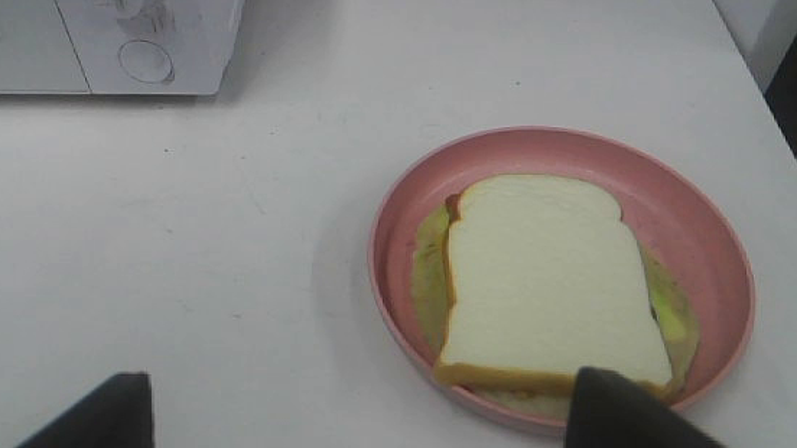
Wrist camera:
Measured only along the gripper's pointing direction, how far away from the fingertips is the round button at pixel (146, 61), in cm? 41.1cm
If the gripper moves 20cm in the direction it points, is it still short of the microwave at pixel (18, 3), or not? Yes
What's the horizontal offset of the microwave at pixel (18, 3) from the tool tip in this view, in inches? Left 8.3in
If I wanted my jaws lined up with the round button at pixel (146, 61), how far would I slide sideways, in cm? Left 13.8cm
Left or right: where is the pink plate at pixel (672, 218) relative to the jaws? Right
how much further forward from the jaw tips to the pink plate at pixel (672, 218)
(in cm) 30.5cm
